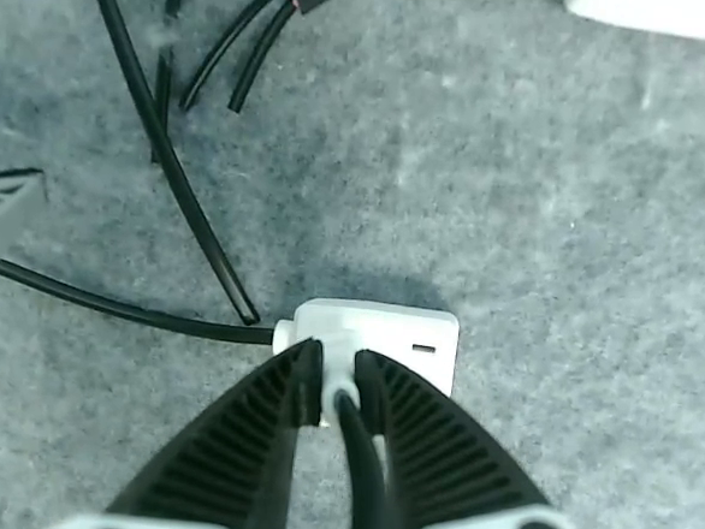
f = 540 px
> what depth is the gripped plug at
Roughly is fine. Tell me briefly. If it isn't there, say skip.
Close to 0.12 m.
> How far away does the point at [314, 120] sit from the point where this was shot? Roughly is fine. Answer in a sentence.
That's 0.17 m.
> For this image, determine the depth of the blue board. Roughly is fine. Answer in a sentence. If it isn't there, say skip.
skip
